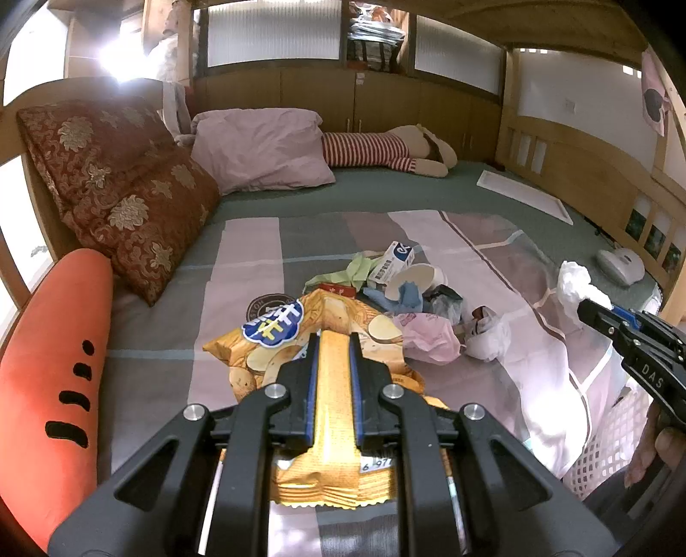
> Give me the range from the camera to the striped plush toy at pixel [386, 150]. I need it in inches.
39.8 inches
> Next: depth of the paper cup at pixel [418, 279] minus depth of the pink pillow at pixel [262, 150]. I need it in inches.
-17.0 inches
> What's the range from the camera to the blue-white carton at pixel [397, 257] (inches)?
18.3 inches
